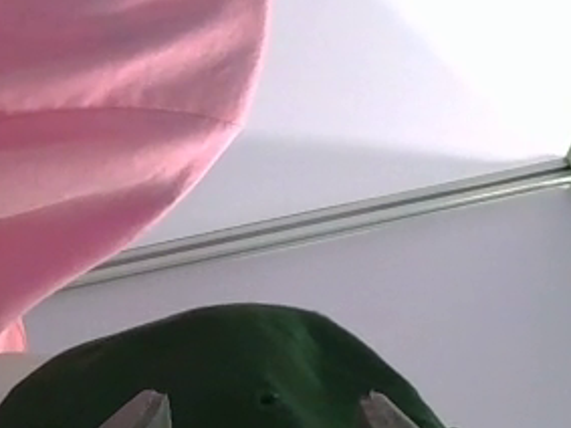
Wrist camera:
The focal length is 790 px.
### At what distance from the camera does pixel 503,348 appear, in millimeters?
Approx. 969 millimeters

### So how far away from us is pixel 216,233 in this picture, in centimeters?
Approx. 102.8 centimeters

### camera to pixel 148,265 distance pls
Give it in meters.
Approx. 1.017 meters

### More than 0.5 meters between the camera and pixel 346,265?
Yes

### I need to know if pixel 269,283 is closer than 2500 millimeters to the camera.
Yes

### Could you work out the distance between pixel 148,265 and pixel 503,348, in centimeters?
Approx. 46.4 centimeters

